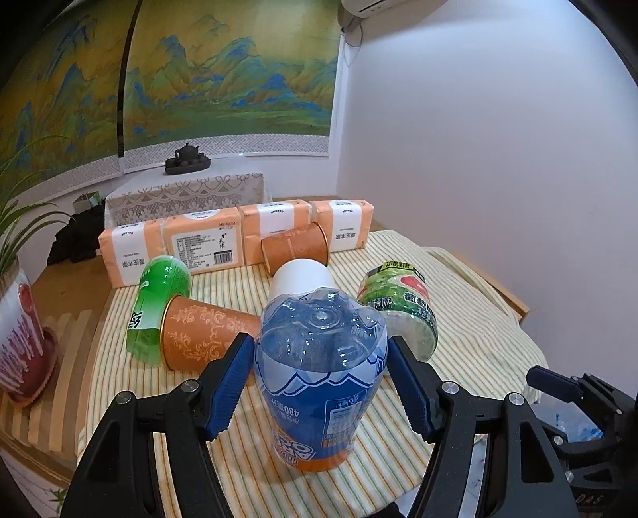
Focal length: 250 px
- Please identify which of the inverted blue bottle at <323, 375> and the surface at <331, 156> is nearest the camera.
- the inverted blue bottle at <323, 375>
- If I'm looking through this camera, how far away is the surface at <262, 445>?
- ~15.4cm
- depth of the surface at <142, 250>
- ~27.7cm
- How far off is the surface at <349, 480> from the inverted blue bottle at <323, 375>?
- ~13.1cm
